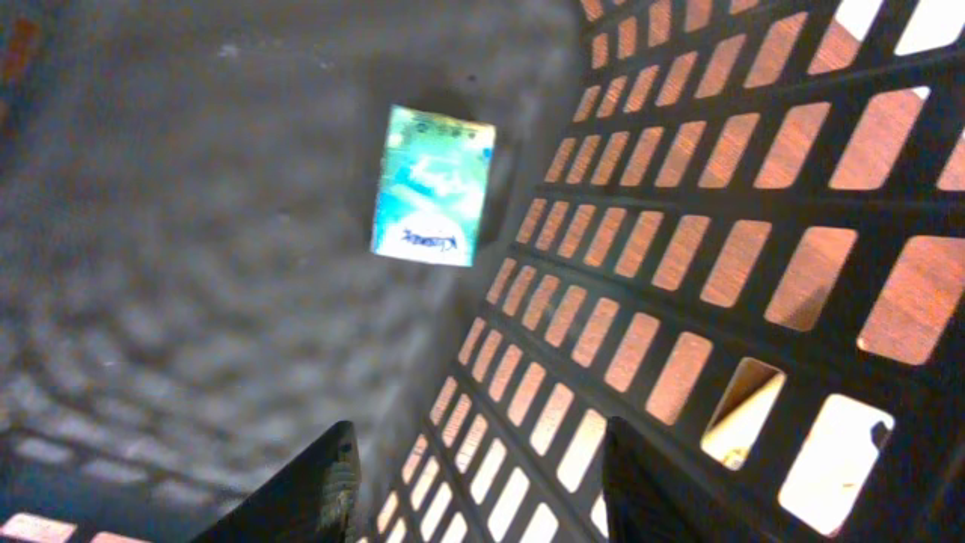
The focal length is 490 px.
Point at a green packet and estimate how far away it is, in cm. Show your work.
Location: (438, 159)
Edge pixels: (419, 262), (444, 116)
Apparent span = √((444 - 419)² + (262 - 116)²) = 148 px
Physical span ≈ 7.2 cm
Depth = focal length · physical span / apparent span = 490 · 7.2 / 148 = 23.8 cm
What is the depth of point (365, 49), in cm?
25.1
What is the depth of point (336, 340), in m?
0.27
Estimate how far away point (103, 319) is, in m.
0.24
